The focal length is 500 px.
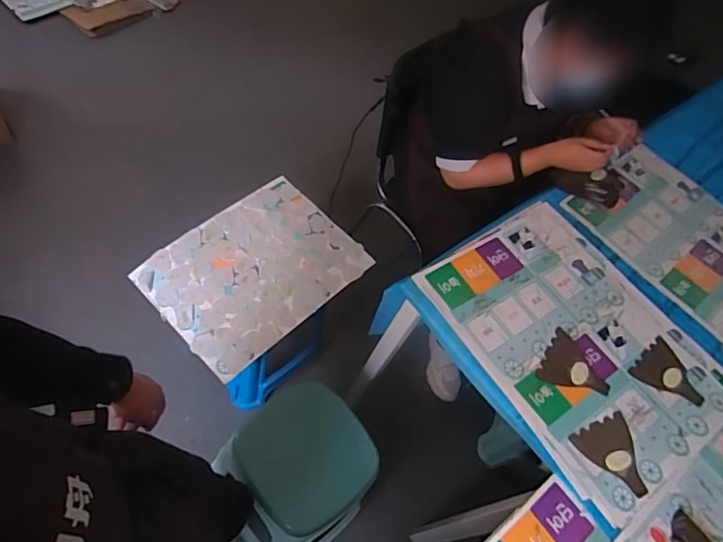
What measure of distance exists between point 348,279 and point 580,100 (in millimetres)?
679

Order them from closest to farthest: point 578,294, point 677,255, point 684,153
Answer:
point 578,294, point 677,255, point 684,153

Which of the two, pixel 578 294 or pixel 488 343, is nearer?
pixel 488 343

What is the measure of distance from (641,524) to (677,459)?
0.141 m

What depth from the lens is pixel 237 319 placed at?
1.201m

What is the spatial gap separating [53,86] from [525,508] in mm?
2653

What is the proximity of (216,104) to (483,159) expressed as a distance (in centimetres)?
174.6

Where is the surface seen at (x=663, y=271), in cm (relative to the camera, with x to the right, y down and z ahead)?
(64.6, 0.1, 115.7)

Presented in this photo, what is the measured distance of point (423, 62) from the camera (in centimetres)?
127.7

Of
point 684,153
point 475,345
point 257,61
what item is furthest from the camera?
point 257,61

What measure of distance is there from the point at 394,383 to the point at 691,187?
1.121 m

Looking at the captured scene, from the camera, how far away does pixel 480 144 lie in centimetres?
127.7

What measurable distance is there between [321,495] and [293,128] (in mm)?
1833

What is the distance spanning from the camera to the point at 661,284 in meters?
1.140

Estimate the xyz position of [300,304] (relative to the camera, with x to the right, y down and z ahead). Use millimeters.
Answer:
(-156, 83, 1257)

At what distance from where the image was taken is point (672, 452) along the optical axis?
915 mm

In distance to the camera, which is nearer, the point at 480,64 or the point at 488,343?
the point at 488,343

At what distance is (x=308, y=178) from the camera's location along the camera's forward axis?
229.8cm

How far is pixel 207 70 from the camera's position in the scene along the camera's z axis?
258.7 centimetres

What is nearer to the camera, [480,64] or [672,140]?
[480,64]

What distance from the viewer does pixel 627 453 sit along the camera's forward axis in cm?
89.9

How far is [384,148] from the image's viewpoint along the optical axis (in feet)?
4.896

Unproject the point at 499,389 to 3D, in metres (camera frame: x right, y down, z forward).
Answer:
(0.240, 0.208, 0.913)
